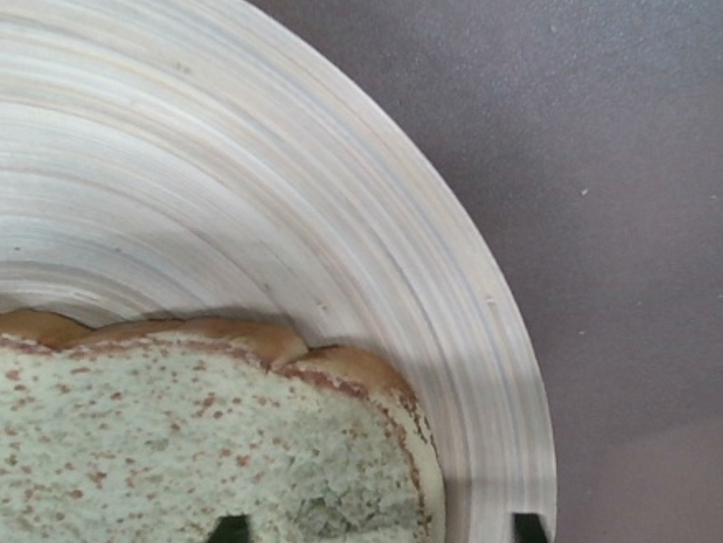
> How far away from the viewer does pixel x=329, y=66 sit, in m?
Somewhere near 0.143 m.
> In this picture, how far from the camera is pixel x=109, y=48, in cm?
Pixel x=109, y=48 sits about 15.5 cm away.
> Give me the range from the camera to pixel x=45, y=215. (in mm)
Close to 181 mm.
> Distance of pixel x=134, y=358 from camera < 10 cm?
No
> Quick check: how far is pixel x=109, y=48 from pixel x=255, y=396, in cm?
Looks like 9.0 cm.
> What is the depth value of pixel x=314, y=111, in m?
Approximately 0.149 m.
